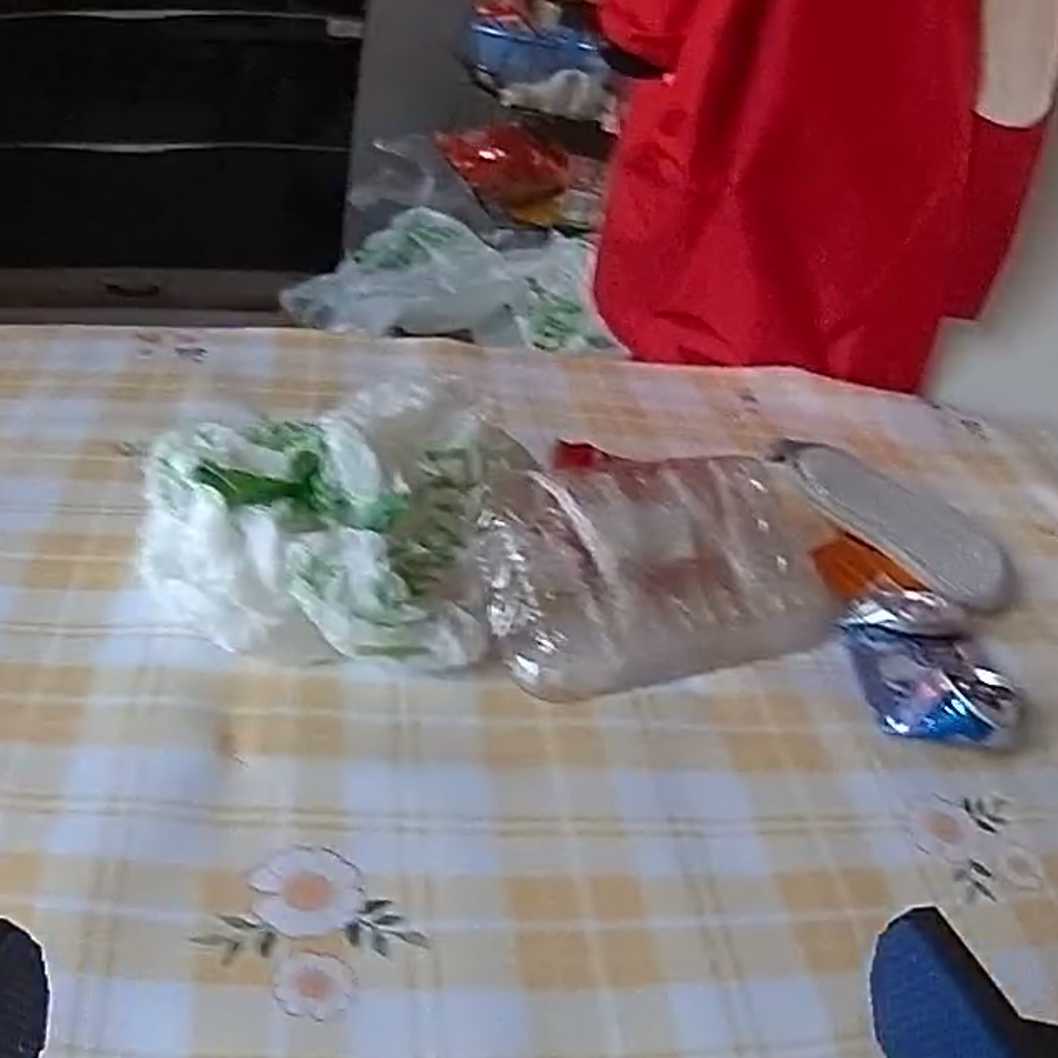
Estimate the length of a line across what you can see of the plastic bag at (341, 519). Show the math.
True size ≈ 14.7 cm
Edge pixels: (146, 509), (474, 527)
Apparent size = sqrt((474 - 146)^2 + (527 - 509)^2) = 328 px
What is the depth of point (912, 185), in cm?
67.9
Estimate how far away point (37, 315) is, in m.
1.96
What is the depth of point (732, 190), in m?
0.69
